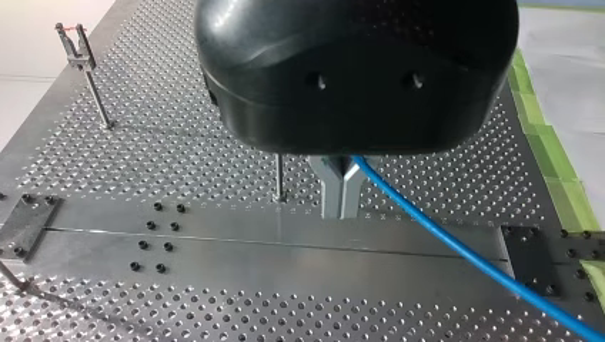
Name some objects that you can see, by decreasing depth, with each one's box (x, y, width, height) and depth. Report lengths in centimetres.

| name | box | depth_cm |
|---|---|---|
| thin metal post | [84, 71, 27, 57] | 61.8 |
| thin metal post | [274, 154, 11, 48] | 58.4 |

